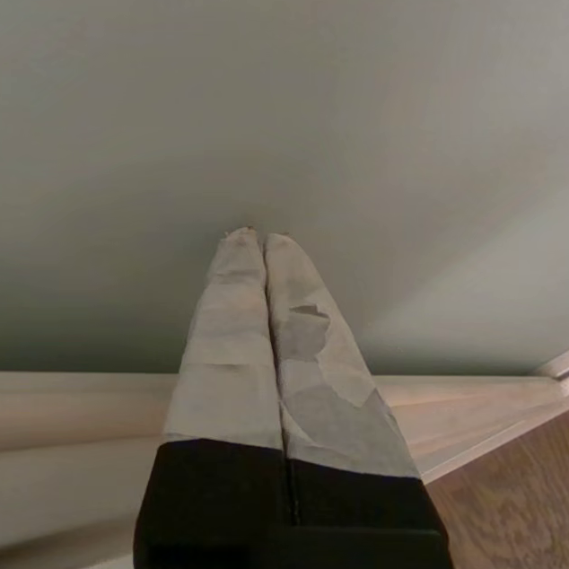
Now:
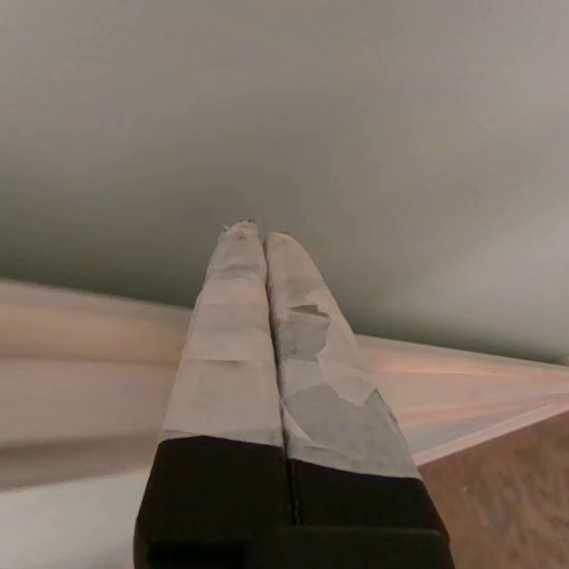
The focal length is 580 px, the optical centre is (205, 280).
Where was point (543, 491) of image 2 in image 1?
[481, 530]
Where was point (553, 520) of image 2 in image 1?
[493, 559]
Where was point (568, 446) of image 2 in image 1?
[498, 483]
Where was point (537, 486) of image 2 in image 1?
[474, 526]
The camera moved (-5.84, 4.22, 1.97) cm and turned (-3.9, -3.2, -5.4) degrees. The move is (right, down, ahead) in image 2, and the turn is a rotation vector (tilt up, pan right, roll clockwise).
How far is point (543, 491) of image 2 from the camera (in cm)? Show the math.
Match in image 1: (481, 530)
Lens distortion: small
With the camera's turn undone = (481, 530) rotated by (3.9, 3.2, 5.4) degrees = (490, 517)
Shift in x = 490 - 543 = -53 px
Pixels from centre = 490 - 205 = 285 px
Depth = (focal length × move right - pixels from centre × move ahead) / shift = (580 × (-5.84) - 285 × 1.97) / (-53) = (-3387.2 - 561.45) / (-53) = -3948.65 / (-53) = 74.5 cm
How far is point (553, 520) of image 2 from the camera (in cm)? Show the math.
Match in image 1: (493, 559)
Lens distortion: small
With the camera's turn undone = (493, 559) rotated by (3.9, 3.2, 5.4) degrees = (499, 546)
Shift in x = 499 - 553 = -54 px
Pixels from centre = 499 - 205 = 294 px
Depth = (focal length × move right - pixels from centre × move ahead) / shift = (580 × (-5.84) - 294 × 1.97) / (-54) = (-3387.2 - 579.18) / (-54) = -3966.38 / (-54) = 73.5 cm
